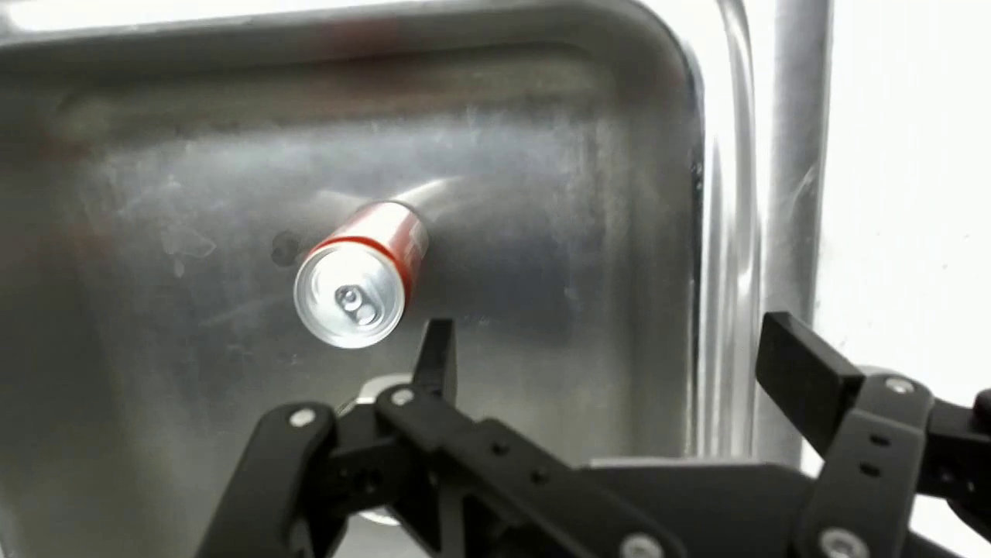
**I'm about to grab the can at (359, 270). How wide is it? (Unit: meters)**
0.051 m.

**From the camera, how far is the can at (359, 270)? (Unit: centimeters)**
27.2 cm.

